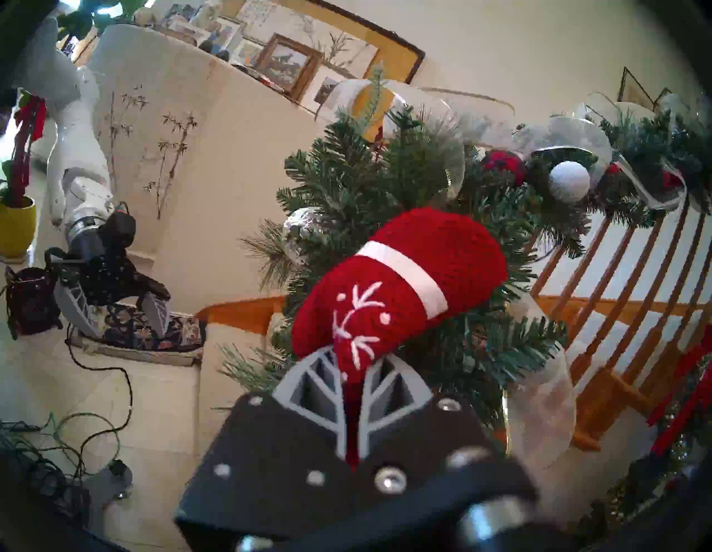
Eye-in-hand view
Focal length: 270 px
the camera and the mitten at (397, 284) less than 20 cm apart? (Y/N)
Answer:
Y
the camera and point (138, 68) less than 60 cm apart? (Y/N)
Answer:
N
the camera and point (229, 269) less than 400 cm apart? (Y/N)
Answer:
Y
the camera and point (330, 85) less than 200 cm apart? (Y/N)
Answer:
Y
